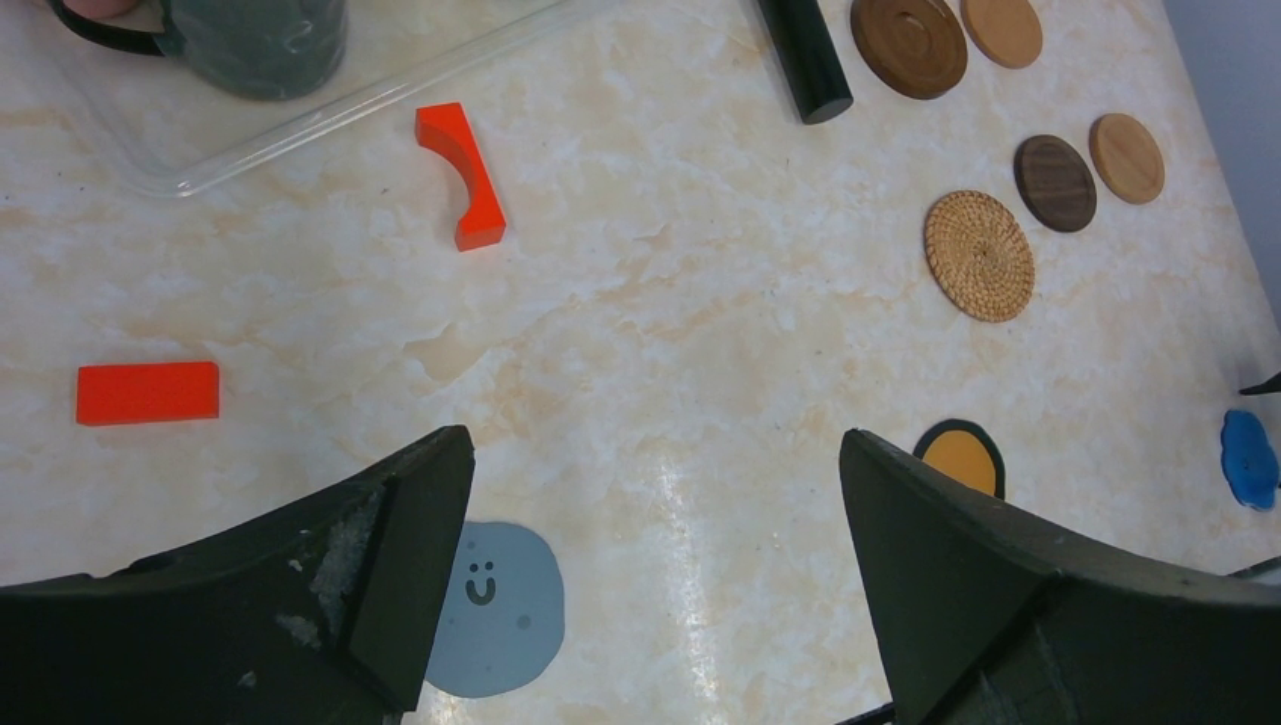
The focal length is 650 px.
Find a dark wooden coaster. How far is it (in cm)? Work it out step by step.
Pixel: (1052, 172)
Opposite edges: (1032, 137), (1079, 230)
Size in pixels = √((1079 - 1032)² + (230 - 137)²) = 104 px
True size ≈ 8.9 cm
Distance from the camera = focal length · true size / size in pixels = 650 · 8.9 / 104 = 55.6 cm
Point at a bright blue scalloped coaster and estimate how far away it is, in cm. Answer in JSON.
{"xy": [1251, 472], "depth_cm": 56.4}
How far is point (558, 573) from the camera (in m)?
0.344
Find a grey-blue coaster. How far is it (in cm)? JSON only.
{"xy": [500, 630], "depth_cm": 32.7}
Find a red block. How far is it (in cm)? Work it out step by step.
Pixel: (166, 391)
Opposite edges: (145, 365), (148, 422)
Size in pixels = √((148 - 145)² + (422 - 365)²) = 57 px
True size ≈ 2.6 cm
Distance from the camera = focal length · true size / size in pixels = 650 · 2.6 / 57 = 29.6 cm
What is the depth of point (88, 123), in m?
0.313
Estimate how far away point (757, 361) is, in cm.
41.6
